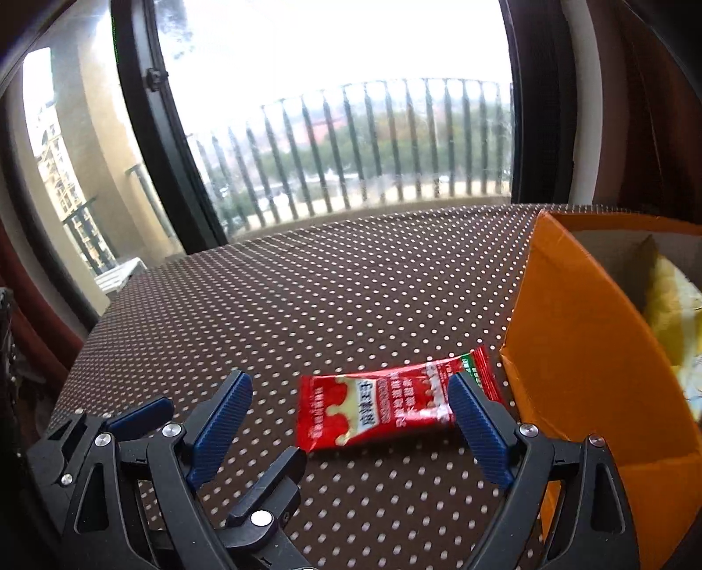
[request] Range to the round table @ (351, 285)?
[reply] 277 mm
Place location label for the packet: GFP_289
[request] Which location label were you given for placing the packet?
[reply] The label I was given for placing the packet is GFP_289.
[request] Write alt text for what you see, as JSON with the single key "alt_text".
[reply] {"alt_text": "A robot gripper reaches over a spotted brown tablecloth with a red packet and an orange box, in front of a bright window."}
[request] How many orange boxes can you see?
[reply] Just one.
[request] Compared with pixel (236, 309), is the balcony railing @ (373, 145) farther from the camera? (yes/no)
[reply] yes
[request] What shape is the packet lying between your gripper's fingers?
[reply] It is a flat, elongated rectangle.
